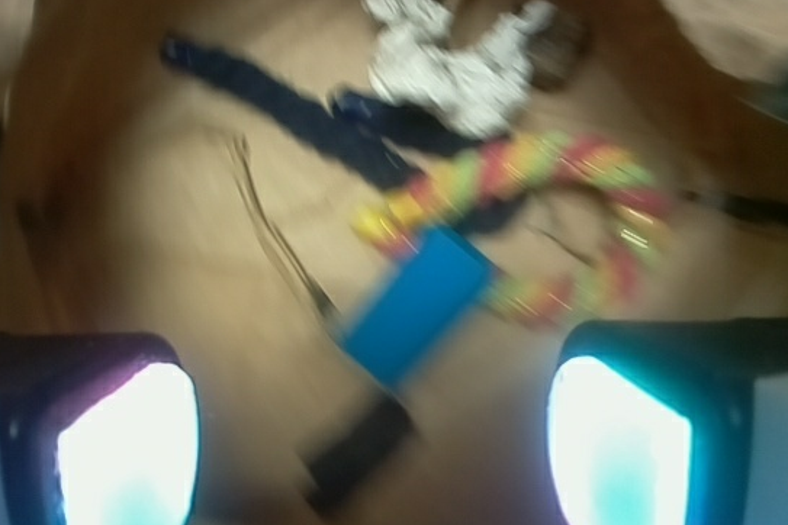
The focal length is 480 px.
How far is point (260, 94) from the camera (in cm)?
20.4
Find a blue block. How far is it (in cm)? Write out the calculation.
Location: (418, 308)
Endpoints: (387, 284), (447, 331)
Apparent span = √((447 - 387)² + (331 - 284)²) = 76 px
Physical span ≈ 2.8 cm
Depth = focal length · physical span / apparent span = 480 · 2.8 / 76 = 17.7 cm
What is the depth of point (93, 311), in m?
0.202
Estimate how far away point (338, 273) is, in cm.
19.8
